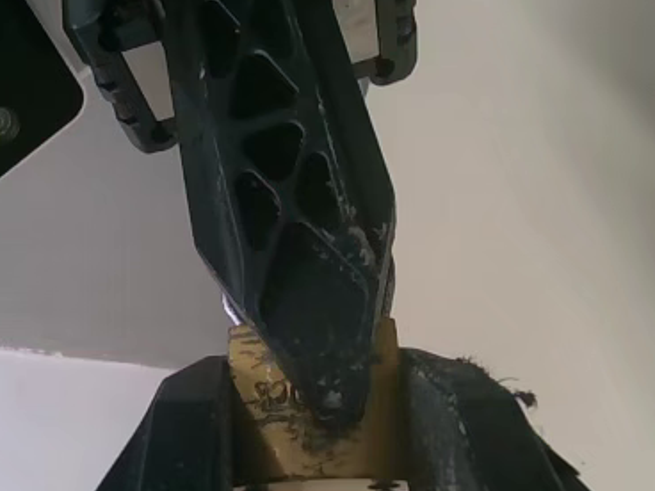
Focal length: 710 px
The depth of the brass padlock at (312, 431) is 9 cm.
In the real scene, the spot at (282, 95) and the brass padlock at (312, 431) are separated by 4 cm, point to point.
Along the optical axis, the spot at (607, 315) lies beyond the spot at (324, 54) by 15 cm.
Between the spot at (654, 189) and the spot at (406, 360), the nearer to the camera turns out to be the spot at (406, 360).
